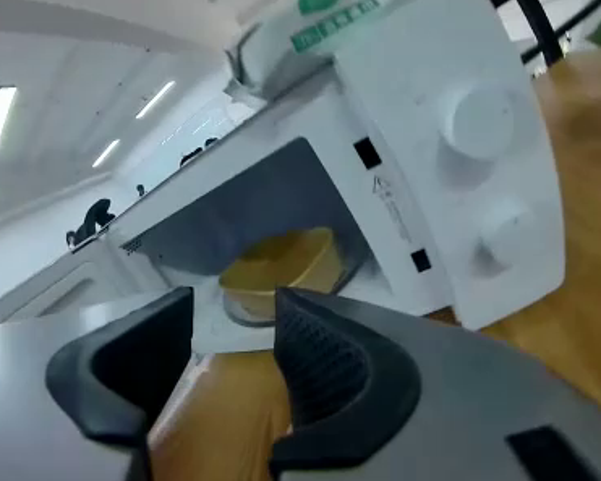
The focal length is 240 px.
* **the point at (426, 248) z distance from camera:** 7.9 inches.
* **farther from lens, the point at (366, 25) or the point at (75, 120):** The point at (75, 120).
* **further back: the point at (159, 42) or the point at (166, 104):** The point at (166, 104).
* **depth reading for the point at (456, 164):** 5.5 inches.
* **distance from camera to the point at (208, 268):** 16.2 inches.
